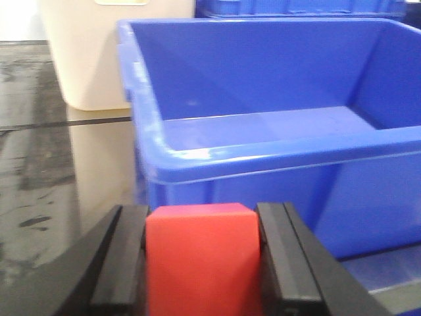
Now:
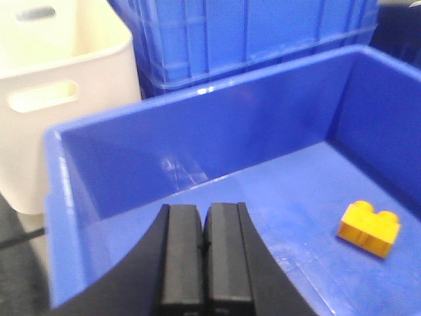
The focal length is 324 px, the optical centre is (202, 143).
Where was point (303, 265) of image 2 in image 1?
hidden
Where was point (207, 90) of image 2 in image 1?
[254, 23]
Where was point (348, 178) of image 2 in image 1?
[361, 132]
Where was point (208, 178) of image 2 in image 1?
[237, 112]
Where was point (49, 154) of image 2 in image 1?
[124, 32]
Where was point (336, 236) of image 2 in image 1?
hidden
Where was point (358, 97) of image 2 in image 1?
[380, 63]
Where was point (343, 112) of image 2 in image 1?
[365, 80]
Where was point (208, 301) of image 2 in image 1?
on the gripper
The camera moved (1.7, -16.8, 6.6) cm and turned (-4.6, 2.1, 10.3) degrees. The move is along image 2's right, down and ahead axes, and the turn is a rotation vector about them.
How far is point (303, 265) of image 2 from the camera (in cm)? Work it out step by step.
Match in image 1: hidden, so can't triangulate
Depth ≈ 40.3 cm
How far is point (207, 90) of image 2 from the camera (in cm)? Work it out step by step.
Match in image 1: (254, 23)
Lens distortion: small
Without the rotation = (254, 23) rotated by (4.6, -2.1, -10.3) degrees = (218, -14)
Shift in y = -14 − 90 = -104 px
Pixels from centre = -14 − 143 = -157 px
Depth = (focal length × move down − pixels from centre × move ahead) / shift = (324 × (-16.8) − (-157) × 6.6) / (-104) = (-5443.2 − (-1036.2)) / (-104) = -4407 / (-104) = 42.4 cm
